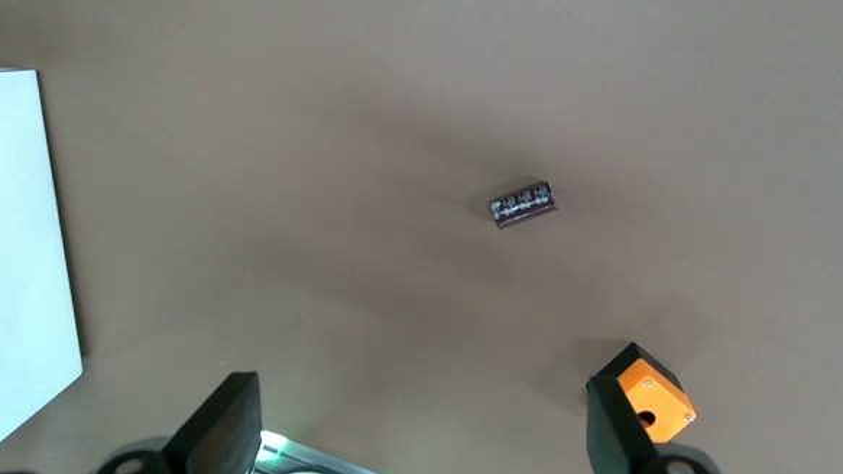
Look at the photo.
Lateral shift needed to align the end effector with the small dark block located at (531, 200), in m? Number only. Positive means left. -0.08
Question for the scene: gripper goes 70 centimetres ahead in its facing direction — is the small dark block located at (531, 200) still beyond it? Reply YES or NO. NO
